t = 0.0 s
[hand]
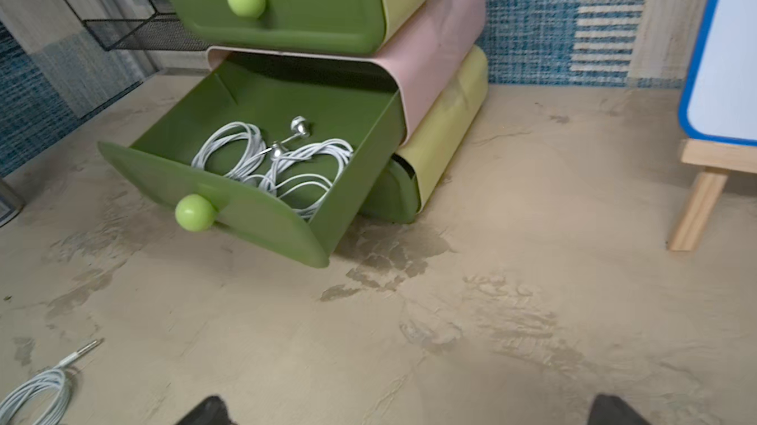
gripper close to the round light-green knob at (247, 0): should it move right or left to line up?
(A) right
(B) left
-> (B) left
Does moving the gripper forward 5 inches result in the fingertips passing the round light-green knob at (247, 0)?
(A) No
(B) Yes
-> (A) No
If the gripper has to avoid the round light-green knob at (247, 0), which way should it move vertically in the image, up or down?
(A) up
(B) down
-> (B) down
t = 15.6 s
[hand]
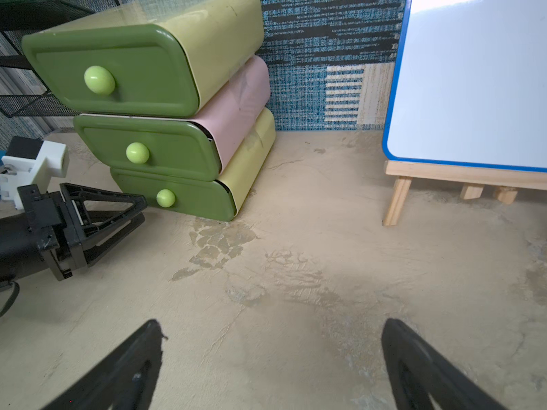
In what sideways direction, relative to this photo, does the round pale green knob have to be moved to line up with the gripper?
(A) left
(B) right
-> (B) right
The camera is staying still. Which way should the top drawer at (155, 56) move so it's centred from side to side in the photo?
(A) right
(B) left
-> (A) right
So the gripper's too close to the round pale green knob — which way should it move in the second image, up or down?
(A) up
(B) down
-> (B) down
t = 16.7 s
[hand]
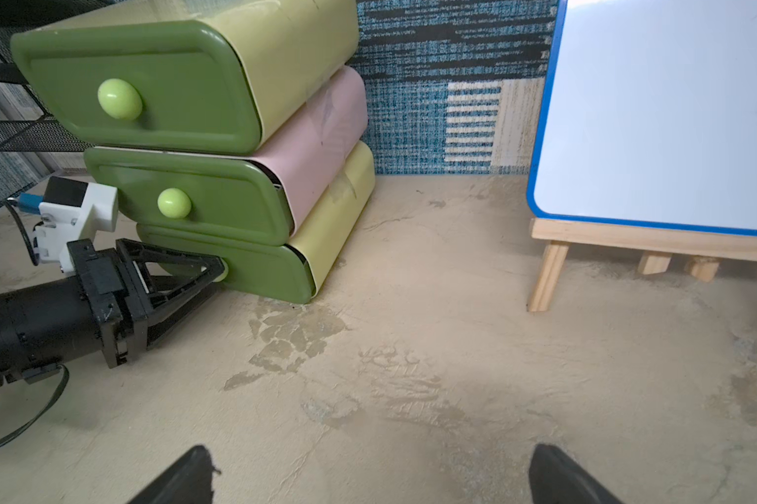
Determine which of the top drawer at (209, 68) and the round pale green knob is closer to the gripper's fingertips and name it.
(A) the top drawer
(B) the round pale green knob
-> (A) the top drawer
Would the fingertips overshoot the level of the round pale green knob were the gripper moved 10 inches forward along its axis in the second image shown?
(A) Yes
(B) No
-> (A) Yes
